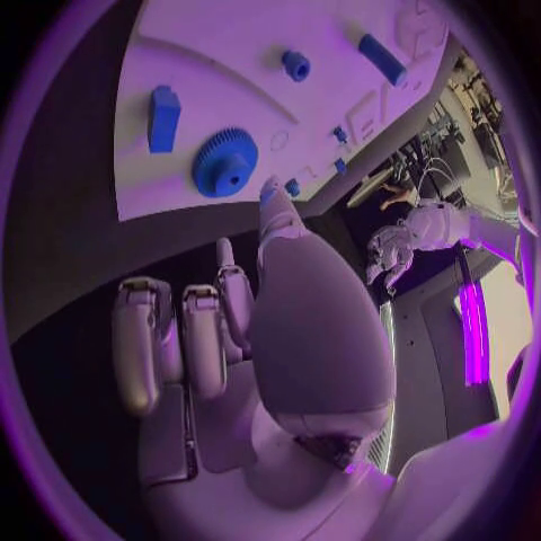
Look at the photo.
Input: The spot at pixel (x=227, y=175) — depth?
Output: Approximately 11.0 cm
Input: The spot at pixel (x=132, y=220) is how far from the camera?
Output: Approximately 10.8 cm
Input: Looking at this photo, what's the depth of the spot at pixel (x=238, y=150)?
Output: Approximately 10.6 cm
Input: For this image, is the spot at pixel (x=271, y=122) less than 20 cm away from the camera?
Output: Yes
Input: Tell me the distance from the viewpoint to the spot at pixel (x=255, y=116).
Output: Approximately 9.9 cm
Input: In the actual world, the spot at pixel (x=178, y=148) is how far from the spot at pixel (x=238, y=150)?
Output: Approximately 4.6 cm
